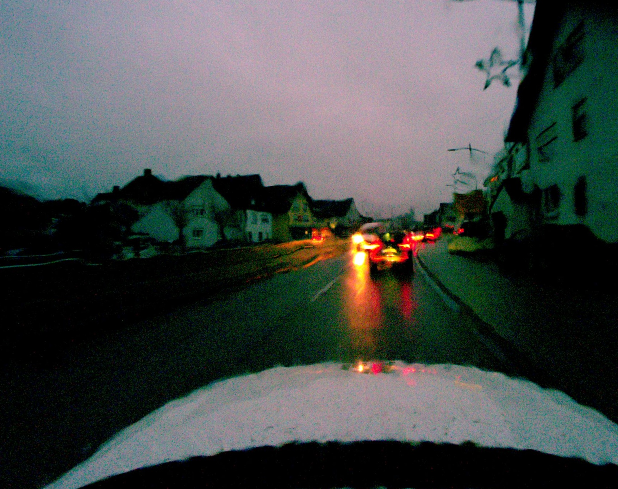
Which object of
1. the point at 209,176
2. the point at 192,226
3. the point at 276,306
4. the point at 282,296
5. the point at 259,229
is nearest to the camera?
the point at 276,306

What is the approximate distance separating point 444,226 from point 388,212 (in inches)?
423

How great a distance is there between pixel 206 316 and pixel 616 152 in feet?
41.0

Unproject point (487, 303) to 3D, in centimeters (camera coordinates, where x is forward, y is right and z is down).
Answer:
(648, 360, 120)

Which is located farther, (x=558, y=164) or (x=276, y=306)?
(x=558, y=164)

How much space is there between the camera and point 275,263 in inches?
700

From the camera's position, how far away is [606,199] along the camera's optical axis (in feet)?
32.8

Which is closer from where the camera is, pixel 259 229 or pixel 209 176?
pixel 209 176

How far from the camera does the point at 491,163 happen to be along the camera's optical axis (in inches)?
790

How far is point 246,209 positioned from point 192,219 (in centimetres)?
1493

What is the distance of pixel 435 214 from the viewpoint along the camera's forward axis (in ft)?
71.7

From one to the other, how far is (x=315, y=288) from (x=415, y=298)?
323cm

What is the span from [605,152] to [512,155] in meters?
28.6

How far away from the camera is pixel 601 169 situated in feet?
33.2

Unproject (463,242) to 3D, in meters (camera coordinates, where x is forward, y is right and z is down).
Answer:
(20.65, 9.87, -0.08)

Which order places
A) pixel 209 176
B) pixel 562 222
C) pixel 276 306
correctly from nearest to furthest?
pixel 276 306 → pixel 562 222 → pixel 209 176

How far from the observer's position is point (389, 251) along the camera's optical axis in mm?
12951

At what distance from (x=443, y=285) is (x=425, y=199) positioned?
1396 cm

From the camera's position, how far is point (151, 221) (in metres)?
43.9

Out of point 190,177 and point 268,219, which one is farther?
point 268,219

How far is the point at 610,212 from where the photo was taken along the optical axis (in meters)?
9.78

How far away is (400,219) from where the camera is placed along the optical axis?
42.1 feet

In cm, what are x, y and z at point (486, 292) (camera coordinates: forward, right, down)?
(770, 426, 115)
